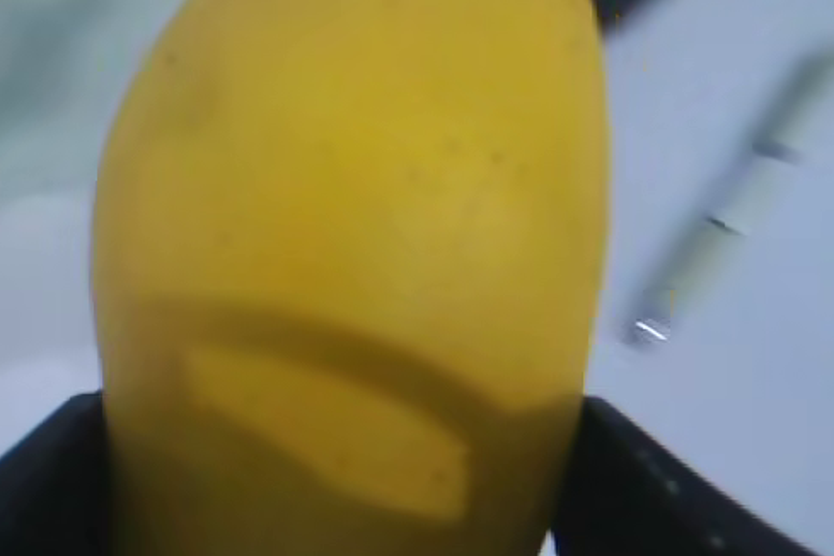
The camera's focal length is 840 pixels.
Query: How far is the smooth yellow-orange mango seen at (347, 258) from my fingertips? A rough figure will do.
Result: Roughly 5cm
